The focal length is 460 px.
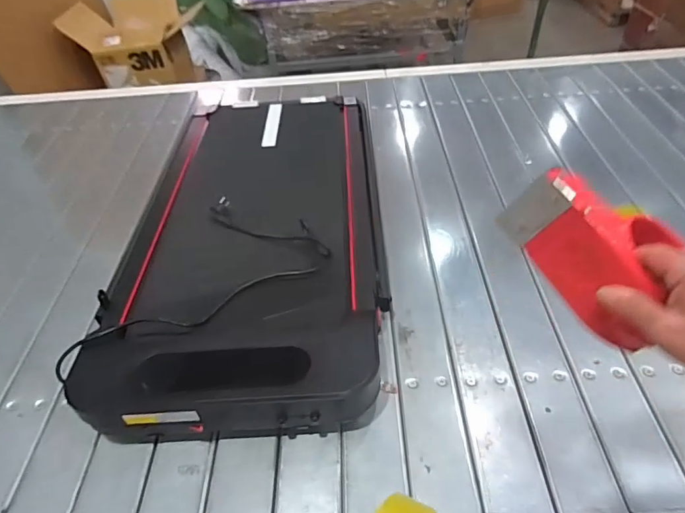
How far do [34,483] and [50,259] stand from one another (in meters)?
0.666

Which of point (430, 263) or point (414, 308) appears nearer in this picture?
point (414, 308)

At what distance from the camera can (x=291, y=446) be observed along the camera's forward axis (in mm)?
713

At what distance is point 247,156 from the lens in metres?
1.270

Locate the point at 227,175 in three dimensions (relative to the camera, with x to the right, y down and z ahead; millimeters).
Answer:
(-284, -197, 1181)

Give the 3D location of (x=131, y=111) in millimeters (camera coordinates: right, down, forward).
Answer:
(-784, -532, 1802)

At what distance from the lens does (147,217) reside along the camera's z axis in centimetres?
113.6

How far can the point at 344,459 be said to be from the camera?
2.270 ft

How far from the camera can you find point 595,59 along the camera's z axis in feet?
6.109

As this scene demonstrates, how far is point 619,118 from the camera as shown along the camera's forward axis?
1560 millimetres

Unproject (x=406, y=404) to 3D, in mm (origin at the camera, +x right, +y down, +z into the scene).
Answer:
(109, 252, 755)

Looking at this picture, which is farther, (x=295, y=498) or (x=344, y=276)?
(x=344, y=276)

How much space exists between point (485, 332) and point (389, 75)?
132.8 centimetres

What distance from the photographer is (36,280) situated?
1132 millimetres

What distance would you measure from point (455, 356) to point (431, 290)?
174mm

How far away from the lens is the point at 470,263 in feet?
3.314

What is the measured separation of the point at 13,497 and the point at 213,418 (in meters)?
0.322

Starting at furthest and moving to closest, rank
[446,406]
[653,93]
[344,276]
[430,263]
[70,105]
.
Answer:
[70,105] > [653,93] > [430,263] > [344,276] > [446,406]

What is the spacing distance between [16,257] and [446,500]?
119.8 cm

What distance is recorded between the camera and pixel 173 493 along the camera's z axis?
2.208 ft

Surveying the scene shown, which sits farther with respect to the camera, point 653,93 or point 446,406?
point 653,93

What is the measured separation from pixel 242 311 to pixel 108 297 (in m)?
0.274

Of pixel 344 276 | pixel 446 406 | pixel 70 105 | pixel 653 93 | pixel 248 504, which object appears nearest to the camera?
pixel 248 504
